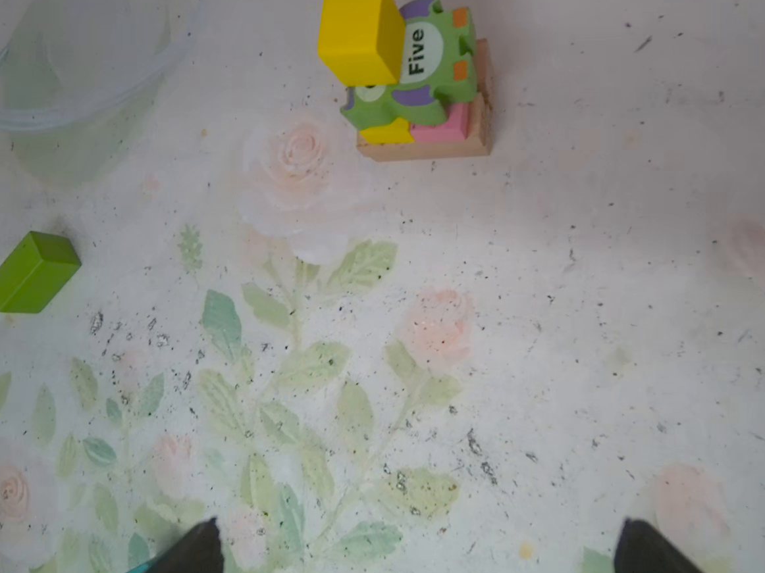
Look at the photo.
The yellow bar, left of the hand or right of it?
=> Left.
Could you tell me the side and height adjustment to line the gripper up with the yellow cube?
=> Left by 2.4 cm / up by 9.6 cm.
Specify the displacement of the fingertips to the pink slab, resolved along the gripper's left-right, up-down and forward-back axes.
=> Right by 2.2 cm / up by 5.7 cm / forward by 18.0 cm.
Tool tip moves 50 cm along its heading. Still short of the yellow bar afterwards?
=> No.
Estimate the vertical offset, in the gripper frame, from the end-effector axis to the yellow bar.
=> Up by 5.1 cm.
